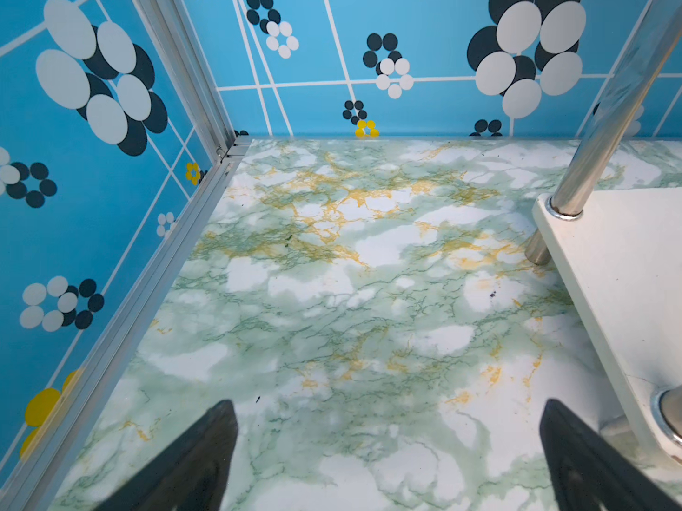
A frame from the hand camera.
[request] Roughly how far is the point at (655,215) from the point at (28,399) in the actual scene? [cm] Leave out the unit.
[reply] 55.1
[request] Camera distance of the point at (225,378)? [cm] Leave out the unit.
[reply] 28.0
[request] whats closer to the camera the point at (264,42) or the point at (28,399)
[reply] point at (28,399)
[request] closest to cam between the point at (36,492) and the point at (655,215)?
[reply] point at (655,215)
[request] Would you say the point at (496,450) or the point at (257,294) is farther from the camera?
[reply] point at (257,294)
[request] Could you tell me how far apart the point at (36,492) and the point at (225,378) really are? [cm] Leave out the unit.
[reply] 13.4
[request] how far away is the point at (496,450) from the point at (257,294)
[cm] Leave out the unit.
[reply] 23.9
